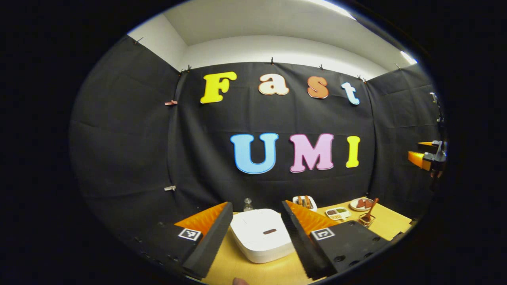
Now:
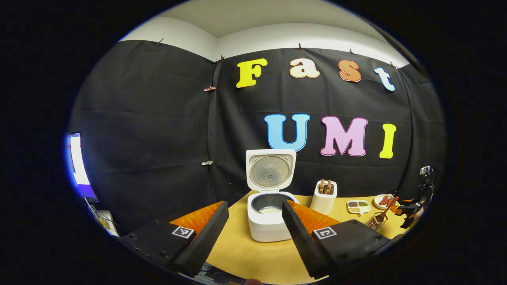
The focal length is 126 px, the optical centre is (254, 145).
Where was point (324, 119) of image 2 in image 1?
[292, 138]
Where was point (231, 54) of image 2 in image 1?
[198, 65]
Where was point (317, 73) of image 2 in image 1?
[286, 90]
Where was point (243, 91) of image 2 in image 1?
[207, 107]
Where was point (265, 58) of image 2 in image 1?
[235, 72]
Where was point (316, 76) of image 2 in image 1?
[285, 94]
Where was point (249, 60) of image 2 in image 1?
[217, 73]
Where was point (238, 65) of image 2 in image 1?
[205, 77]
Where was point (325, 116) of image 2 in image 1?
[293, 134]
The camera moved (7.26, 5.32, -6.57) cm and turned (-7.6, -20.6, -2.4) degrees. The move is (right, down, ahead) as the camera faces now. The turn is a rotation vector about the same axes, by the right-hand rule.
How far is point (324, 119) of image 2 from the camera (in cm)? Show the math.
In image 1: (292, 138)
Lens distortion: too large to triangulate
Estimated depth: about 75.2 cm
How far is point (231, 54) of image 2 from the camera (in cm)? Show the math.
In image 1: (198, 65)
Lens distortion: too large to triangulate
Estimated depth: about 95.9 cm
